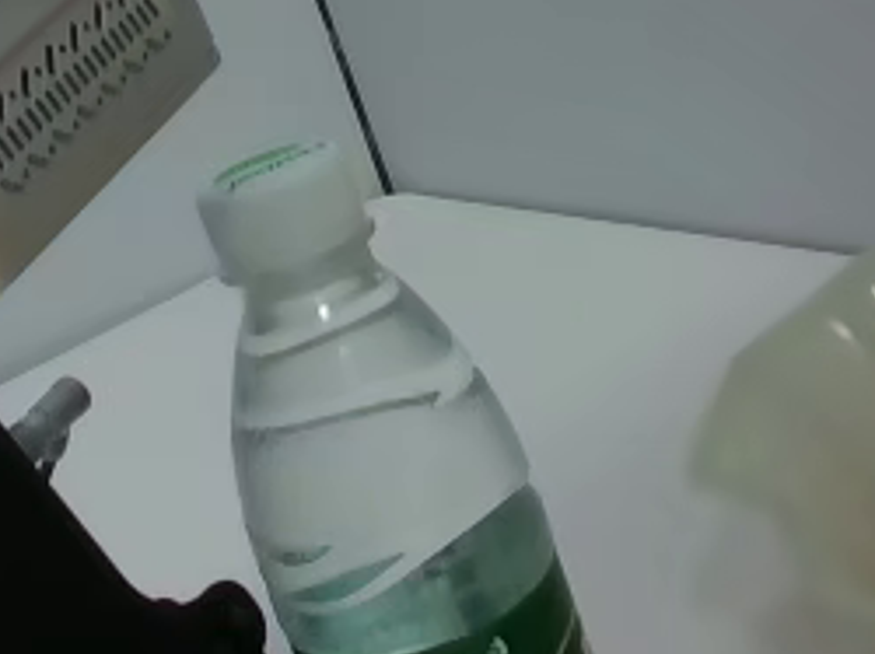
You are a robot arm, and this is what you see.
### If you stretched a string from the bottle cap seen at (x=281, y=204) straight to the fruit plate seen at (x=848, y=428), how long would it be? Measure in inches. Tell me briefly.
The bottle cap seen at (x=281, y=204) and the fruit plate seen at (x=848, y=428) are 8.3in apart.

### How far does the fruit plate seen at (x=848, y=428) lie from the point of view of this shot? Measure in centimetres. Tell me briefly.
Along the camera's viewing axis, the fruit plate seen at (x=848, y=428) is 55.2cm out.

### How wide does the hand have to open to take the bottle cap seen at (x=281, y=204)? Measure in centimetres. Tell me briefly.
The true width of the bottle cap seen at (x=281, y=204) is 3.2cm.

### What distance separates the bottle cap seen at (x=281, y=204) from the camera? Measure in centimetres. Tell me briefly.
From the viewpoint of this photo, the bottle cap seen at (x=281, y=204) is 41.6cm away.

